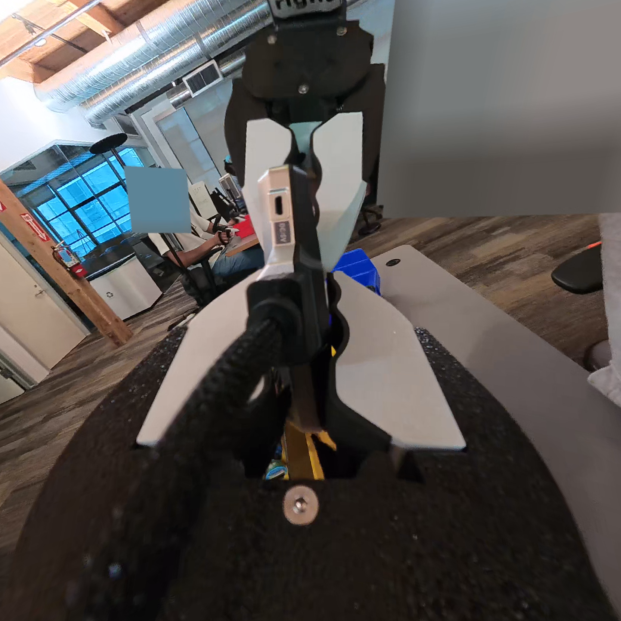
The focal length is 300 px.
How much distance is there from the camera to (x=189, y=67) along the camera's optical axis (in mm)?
4283

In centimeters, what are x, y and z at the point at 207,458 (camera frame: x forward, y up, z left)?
(5.6, -2.7, 1.9)

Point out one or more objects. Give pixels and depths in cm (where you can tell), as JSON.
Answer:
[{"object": "silver-and-black adapter", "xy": [282, 225], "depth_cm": 9.6}, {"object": "thick braided black cable", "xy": [234, 364]}, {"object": "blue bin", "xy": [356, 267], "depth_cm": 62.2}]

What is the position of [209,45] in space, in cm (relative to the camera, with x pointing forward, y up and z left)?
(404.7, 379.7, 146.0)

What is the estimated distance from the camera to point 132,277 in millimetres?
4159

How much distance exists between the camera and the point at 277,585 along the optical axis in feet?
0.141

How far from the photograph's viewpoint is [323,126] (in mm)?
159

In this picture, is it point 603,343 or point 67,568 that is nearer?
point 67,568

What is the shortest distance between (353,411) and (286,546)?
3.0cm

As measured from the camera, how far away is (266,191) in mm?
100

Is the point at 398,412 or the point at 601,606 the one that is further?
the point at 398,412

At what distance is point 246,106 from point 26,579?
0.198 metres

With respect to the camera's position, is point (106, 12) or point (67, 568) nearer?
point (67, 568)

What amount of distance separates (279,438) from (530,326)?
157.5 centimetres

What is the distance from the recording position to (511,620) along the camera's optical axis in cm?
4.2

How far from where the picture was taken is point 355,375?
7.9 centimetres

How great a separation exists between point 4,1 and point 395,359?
10.899 feet

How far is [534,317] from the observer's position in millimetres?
1375
